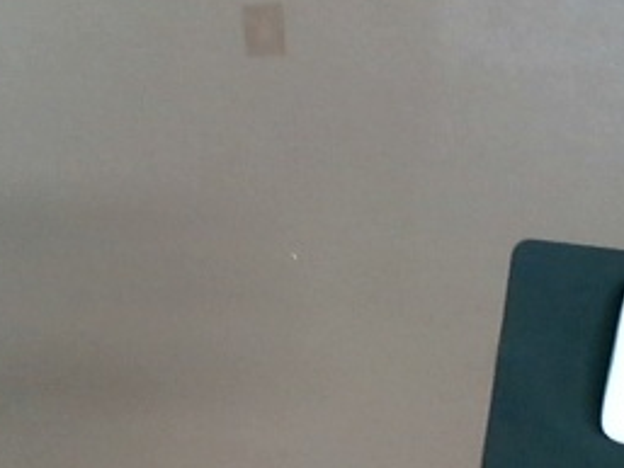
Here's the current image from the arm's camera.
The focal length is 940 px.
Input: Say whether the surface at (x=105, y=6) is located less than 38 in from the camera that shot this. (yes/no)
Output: Yes.
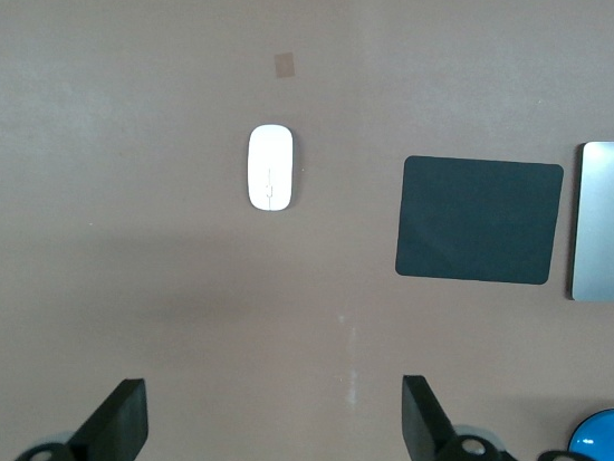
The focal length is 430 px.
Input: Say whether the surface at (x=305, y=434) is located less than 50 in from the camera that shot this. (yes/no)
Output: Yes.
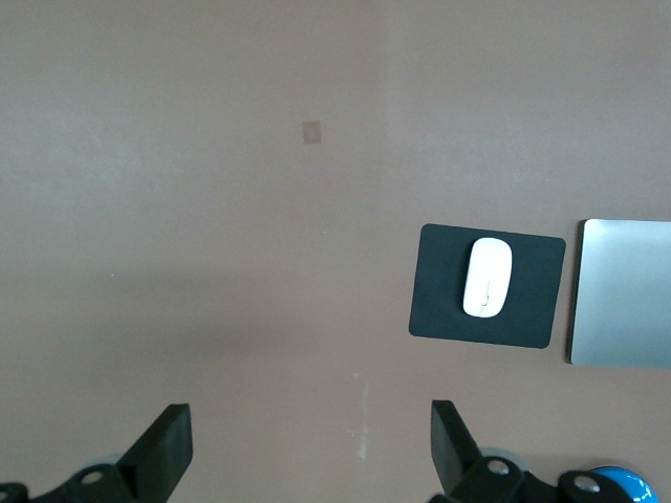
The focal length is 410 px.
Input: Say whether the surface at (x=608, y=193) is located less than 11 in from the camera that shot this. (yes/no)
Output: No.
